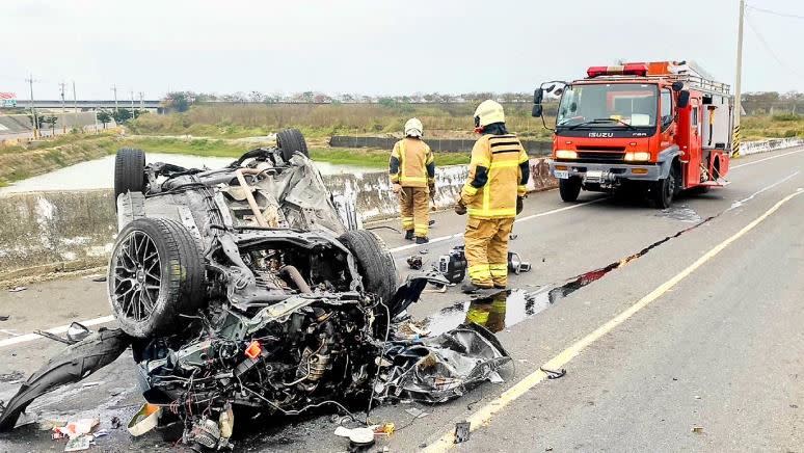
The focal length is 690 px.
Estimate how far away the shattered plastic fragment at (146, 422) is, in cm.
383.8
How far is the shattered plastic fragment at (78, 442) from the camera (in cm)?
369.6
